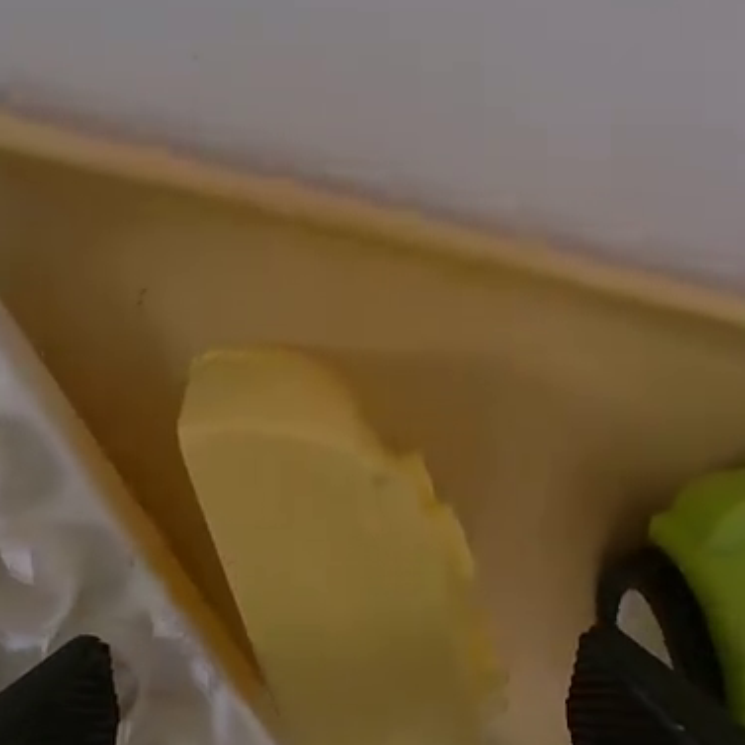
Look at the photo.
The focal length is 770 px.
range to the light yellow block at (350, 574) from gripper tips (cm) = 1.7
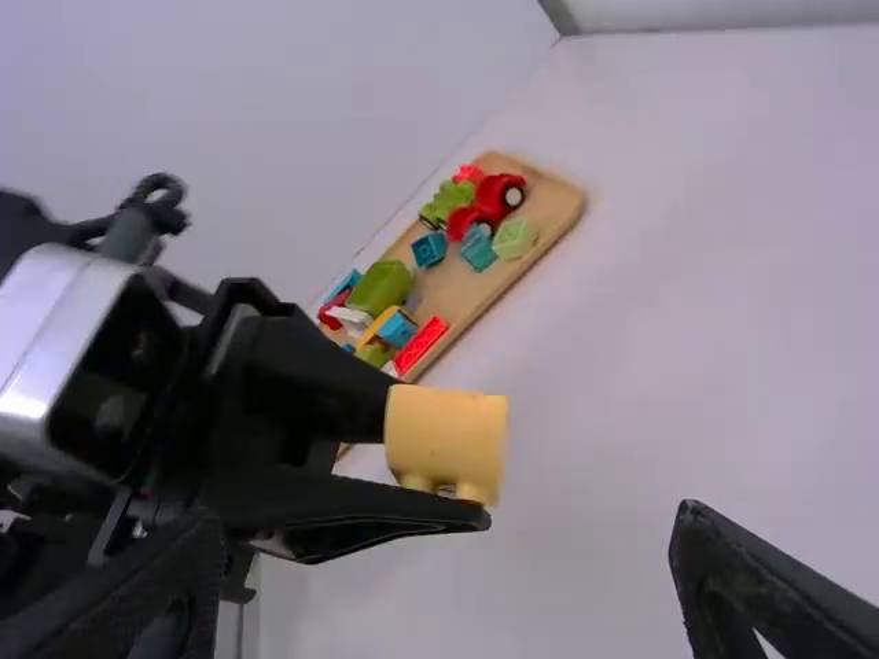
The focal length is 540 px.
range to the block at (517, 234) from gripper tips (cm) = 42.2
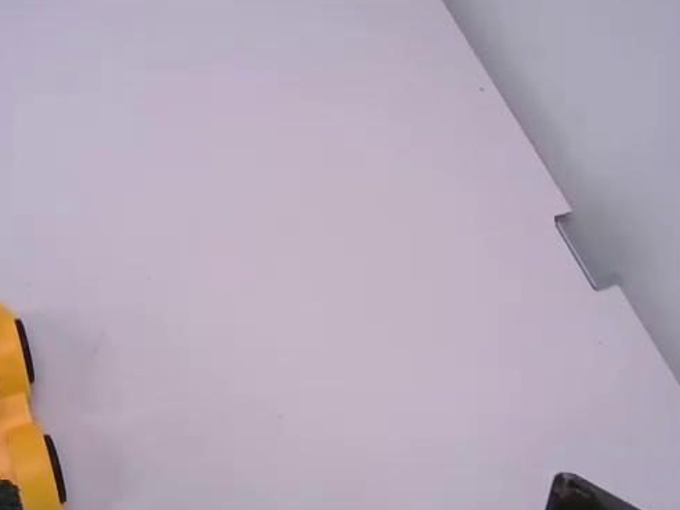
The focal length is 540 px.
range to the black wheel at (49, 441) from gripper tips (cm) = 13.8
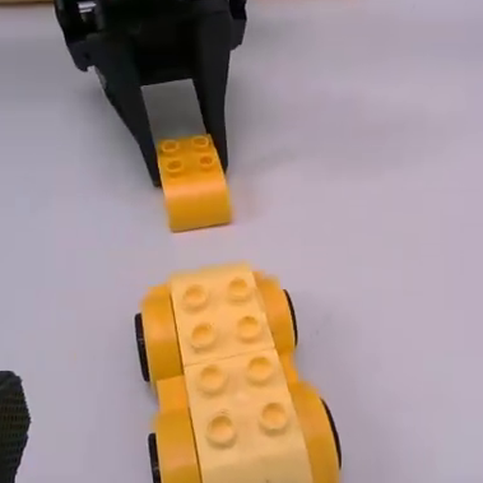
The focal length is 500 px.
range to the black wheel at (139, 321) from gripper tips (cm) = 11.0
